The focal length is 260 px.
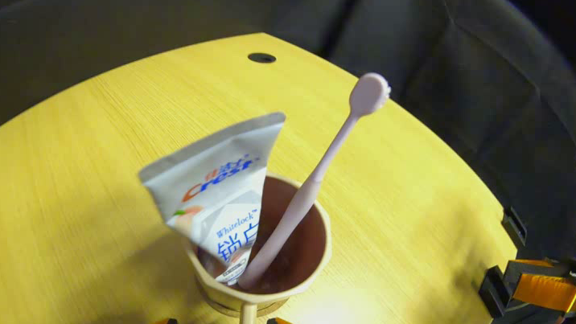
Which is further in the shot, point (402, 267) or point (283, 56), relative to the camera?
point (283, 56)

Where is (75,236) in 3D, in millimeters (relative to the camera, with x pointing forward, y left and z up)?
(181, 210, -76)

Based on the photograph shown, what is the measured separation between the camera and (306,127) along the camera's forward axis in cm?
35.9

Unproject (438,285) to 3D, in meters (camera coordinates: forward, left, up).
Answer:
(0.241, -0.195, -0.150)

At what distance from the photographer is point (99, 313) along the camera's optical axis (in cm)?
14.0

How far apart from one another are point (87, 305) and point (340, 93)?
49.4 centimetres

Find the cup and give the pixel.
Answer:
(263, 293)

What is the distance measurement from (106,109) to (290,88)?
0.956 feet

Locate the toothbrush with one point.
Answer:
(318, 173)

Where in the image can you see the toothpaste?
[218, 201]

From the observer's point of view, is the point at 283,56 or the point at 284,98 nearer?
the point at 284,98

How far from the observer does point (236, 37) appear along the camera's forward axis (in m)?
0.526

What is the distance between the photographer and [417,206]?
12.25 inches

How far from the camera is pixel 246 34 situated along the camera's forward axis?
50.3 centimetres

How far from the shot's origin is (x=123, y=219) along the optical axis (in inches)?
8.18

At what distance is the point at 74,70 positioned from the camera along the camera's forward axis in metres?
0.283

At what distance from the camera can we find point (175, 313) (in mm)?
162

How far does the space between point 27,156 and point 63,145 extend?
6.6 centimetres

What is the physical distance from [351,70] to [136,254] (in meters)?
0.757
